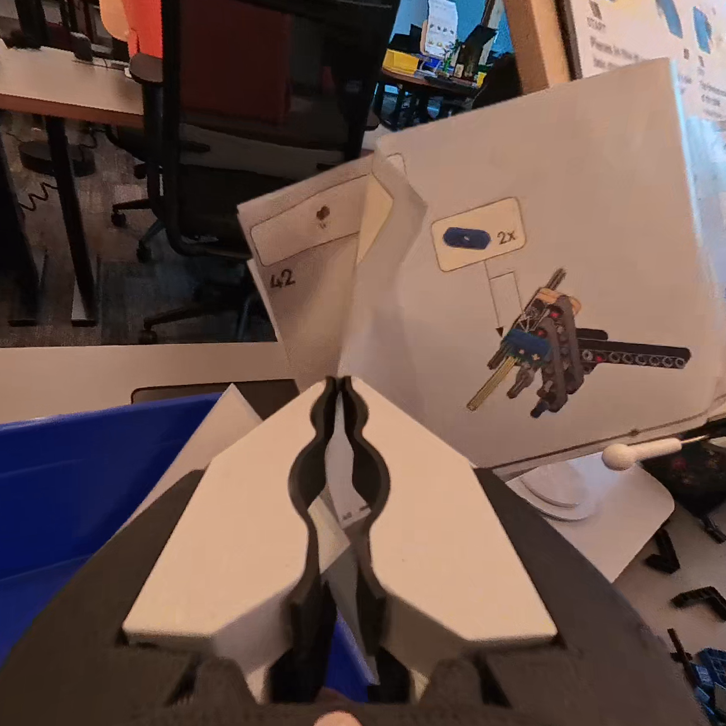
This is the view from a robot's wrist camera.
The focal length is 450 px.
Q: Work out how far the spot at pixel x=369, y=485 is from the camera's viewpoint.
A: about 10.0 centimeters
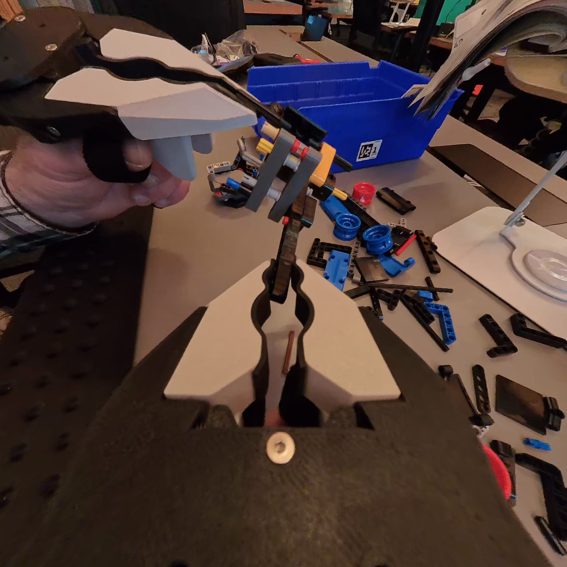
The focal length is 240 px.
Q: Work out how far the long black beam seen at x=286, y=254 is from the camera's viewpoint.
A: about 13.0 centimeters
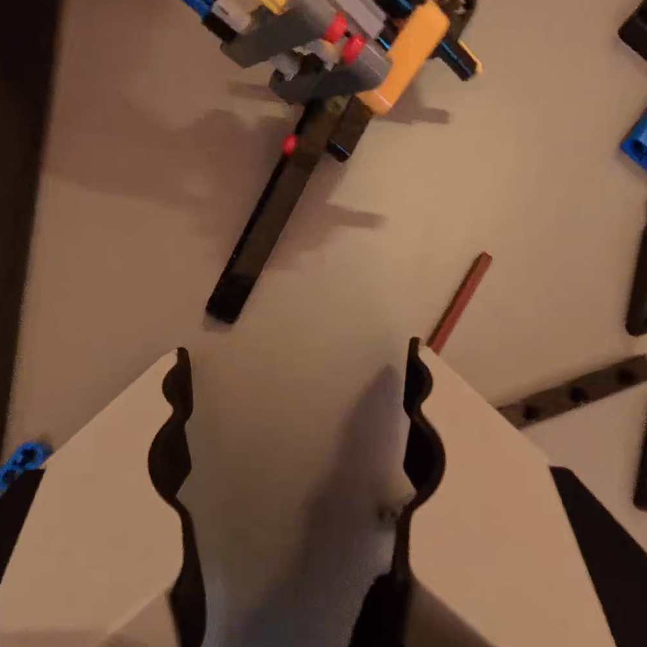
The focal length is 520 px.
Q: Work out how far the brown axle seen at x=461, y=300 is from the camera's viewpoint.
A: about 16.6 centimeters
